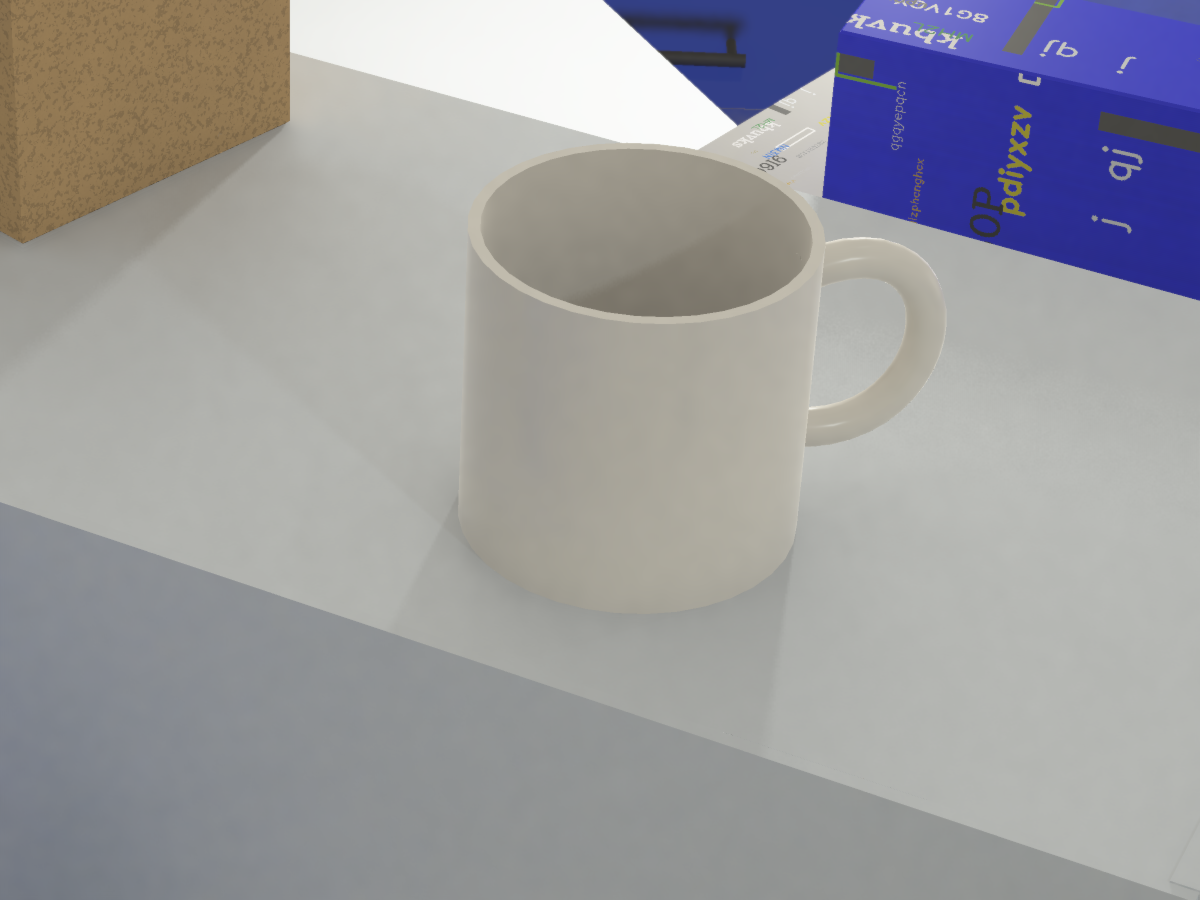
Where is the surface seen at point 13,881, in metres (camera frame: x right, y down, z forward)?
(-0.155, 0.114, 0.892)

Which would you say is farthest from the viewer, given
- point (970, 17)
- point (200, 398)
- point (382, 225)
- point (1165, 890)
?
point (970, 17)

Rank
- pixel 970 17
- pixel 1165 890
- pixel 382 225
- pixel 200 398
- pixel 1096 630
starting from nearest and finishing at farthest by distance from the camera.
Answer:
pixel 1165 890 → pixel 1096 630 → pixel 200 398 → pixel 382 225 → pixel 970 17

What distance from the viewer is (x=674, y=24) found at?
2633 mm

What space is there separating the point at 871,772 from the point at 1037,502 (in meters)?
0.120

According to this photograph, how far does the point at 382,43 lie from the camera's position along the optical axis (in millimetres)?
1626

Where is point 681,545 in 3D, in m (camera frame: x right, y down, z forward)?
(0.019, 0.022, 0.789)

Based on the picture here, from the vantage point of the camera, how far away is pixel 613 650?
2.578ft

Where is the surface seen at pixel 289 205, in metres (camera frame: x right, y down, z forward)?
(-0.087, -0.069, 0.949)

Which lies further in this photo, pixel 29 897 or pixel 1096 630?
pixel 29 897

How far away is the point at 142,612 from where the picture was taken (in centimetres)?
82.0

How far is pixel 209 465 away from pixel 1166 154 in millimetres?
316

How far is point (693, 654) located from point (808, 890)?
0.200 ft

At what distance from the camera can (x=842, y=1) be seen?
103.28 inches

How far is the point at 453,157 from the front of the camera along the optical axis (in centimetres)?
97.7

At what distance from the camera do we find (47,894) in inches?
34.98

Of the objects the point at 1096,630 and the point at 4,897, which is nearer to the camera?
the point at 1096,630

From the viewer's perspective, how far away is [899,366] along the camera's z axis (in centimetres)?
82.9

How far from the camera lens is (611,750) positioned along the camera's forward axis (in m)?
0.775

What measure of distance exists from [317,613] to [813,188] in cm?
38.0

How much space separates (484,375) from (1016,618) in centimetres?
14.0

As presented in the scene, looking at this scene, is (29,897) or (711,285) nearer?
(711,285)

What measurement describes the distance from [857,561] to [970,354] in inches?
4.09
